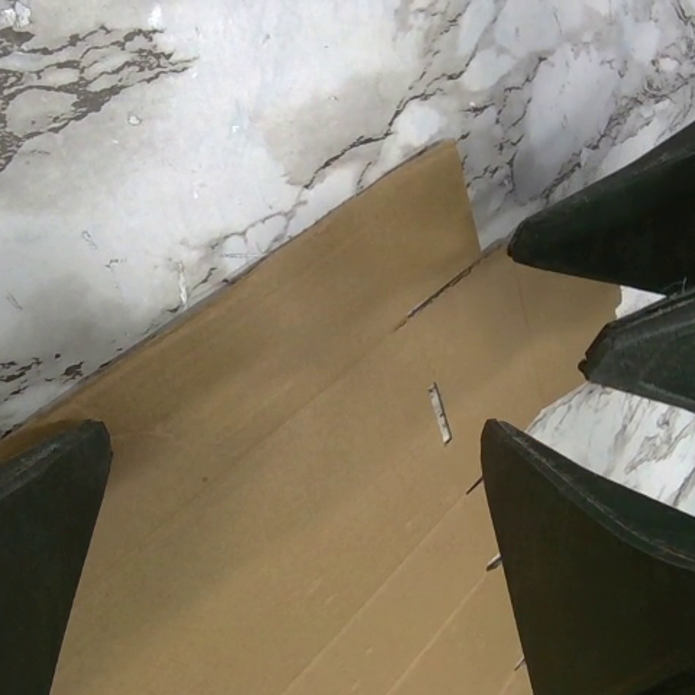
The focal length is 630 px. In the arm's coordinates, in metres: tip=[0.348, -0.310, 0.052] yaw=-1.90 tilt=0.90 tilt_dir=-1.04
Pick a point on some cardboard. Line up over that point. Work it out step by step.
Cardboard: at (284, 575)
Going straight down, the gripper lands at: (215, 399)
Gap right in the image ≈ 0.024 m
Gap up in the image ≈ -0.066 m
Image right, in the arm's axes = (cos(yaw), sin(yaw)) = (cos(-1.90), sin(-1.90)) = (-0.323, -0.946)
Image up, in the arm's axes = (-sin(yaw), cos(yaw)) = (0.946, -0.323)
Move = gap right × image right + gap up × image up = 0.024 × (-0.323, -0.946) + (-0.066) × (0.946, -0.323) = (-0.070, -0.001) m
Target = tip + move = (0.348, -0.310) + (-0.070, -0.001) = (0.278, -0.311) m
Distance to move = √((-0.070)² + (-0.001)²) = 0.070 m
Lined up already (within 0.02 m)? 0.070 ≥ 0.02, so no
